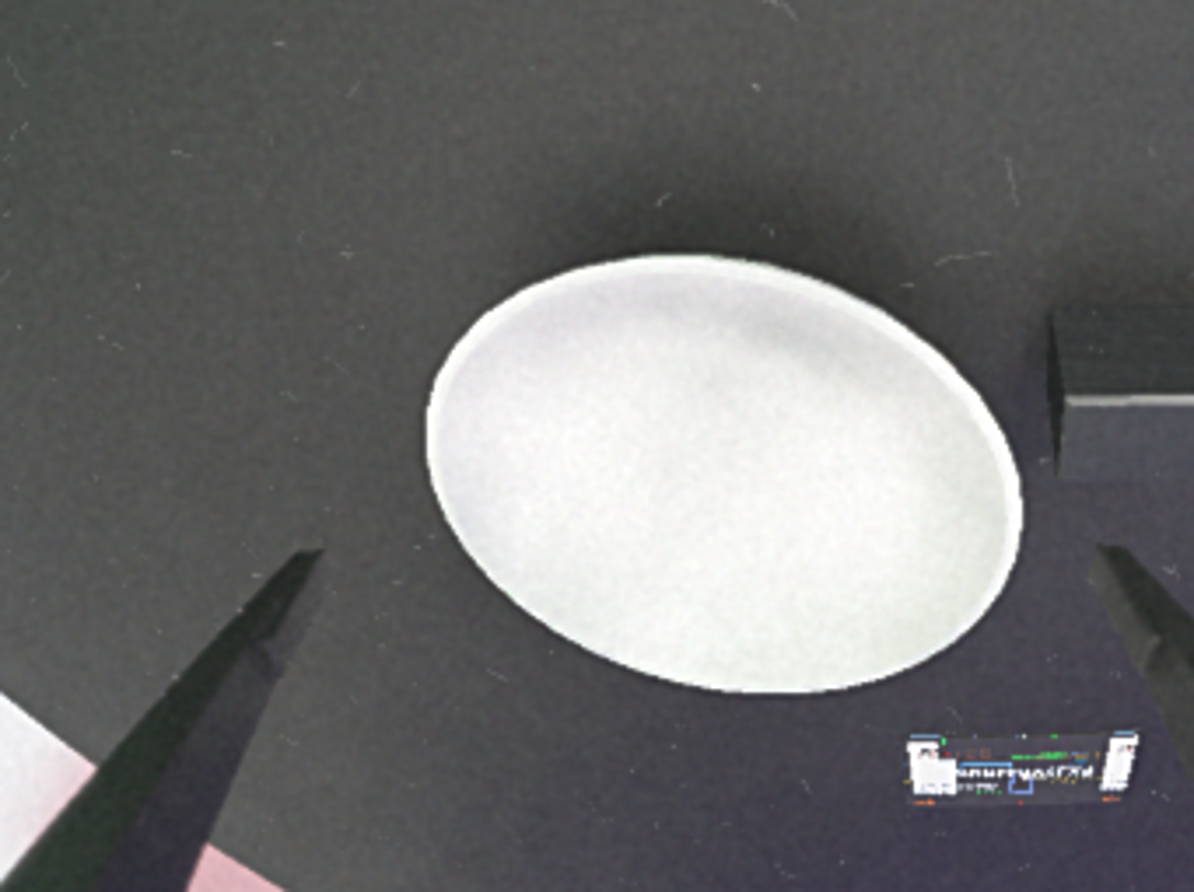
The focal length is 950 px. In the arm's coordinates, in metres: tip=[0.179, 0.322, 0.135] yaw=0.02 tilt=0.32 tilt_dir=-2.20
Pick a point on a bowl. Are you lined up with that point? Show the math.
Bowl: pixel (723, 473)
Spot straight below the gripper: (813, 150)
Offset right in the picture ≈ -0.018 m
Offset up in the picture ≈ -0.091 m
Picture right, in the arm's axes = (cos(yaw), sin(yaw)) = (cos(0.02), sin(0.02)) = (1.000, 0.020)
Picture up, in the arm's axes = (-sin(yaw), cos(yaw)) = (-0.020, 1.000)
Move = offset right · picture right + offset up · picture up = -0.018 · (1.000, 0.020) + (-0.091) · (-0.020, 1.000) = (-0.016, -0.091) m
New position = tip + move = (0.179, 0.322) + (-0.016, -0.091) = (0.163, 0.231) m
Distance to move = √((-0.016)² + (-0.091)²) = 0.092 m
Lined up (within 0.02 m)? 0.092 ≥ 0.02, so no
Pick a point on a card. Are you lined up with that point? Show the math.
Card: pixel (1017, 767)
Spot straight below the gripper: (813, 150)
Offset right in the picture ≈ 0.093 m
Offset up in the picture ≈ -0.228 m
Picture right, in the arm's axes = (cos(yaw), sin(yaw)) = (cos(0.02), sin(0.02)) = (1.000, 0.020)
Picture up, in the arm's axes = (-sin(yaw), cos(yaw)) = (-0.020, 1.000)
Move = offset right · picture right + offset up · picture up = 0.093 · (1.000, 0.020) + (-0.228) · (-0.020, 1.000) = (0.098, -0.226) m
New position = tip + move = (0.179, 0.322) + (0.098, -0.226) = (0.277, 0.096) m
Distance to move = √(0.098² + (-0.226)²) = 0.246 m
Lined up (within 0.02 m)? 0.246 ≥ 0.02, so no
